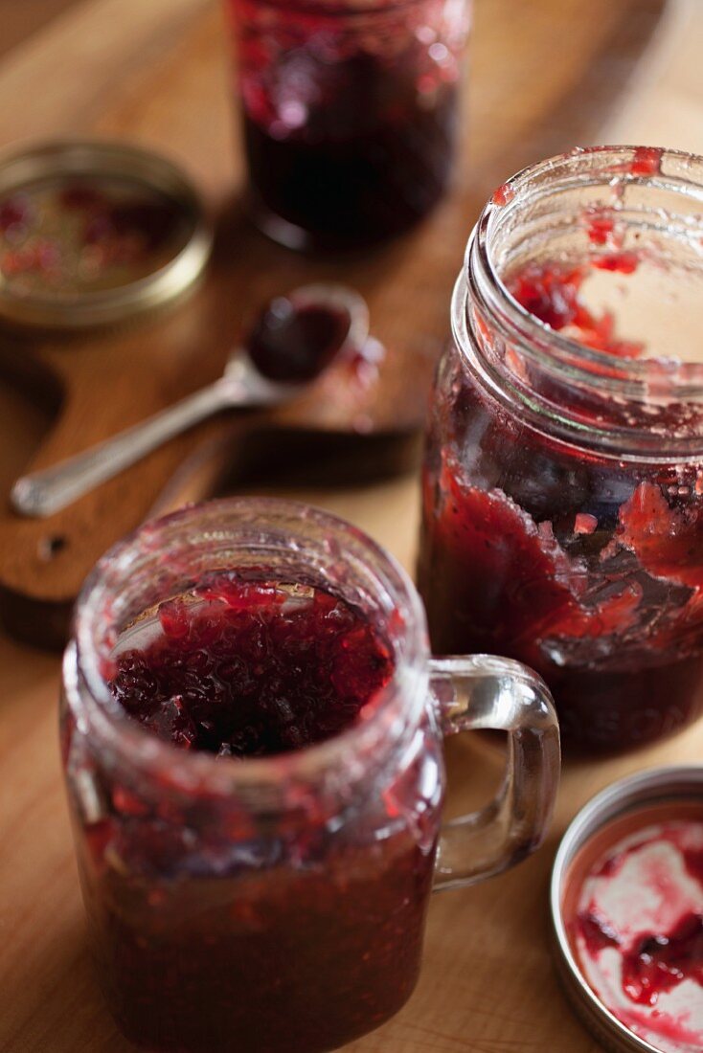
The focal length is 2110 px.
- Estimate, in the real 3D scene, the distance from the glass jar rim at [248, 769] to the metal spoon at [238, 386]. Report lengths in m. Leave out the unit.
= 0.220
- At what distance from the camera does the glass jar rim at [248, 769] appear in m? Leave out the unit.
= 0.404
- Need depth of the jar handle at [525, 767] from the camera. Report lengths in m. Leave out the unit.
= 0.472
- Could you estimate how far the spoon handle at [115, 453] is from the camera in m? Leave out the unit.
= 0.588
- Depth reading at the metal spoon at [238, 386] in m? Leave out the unit.
= 0.605
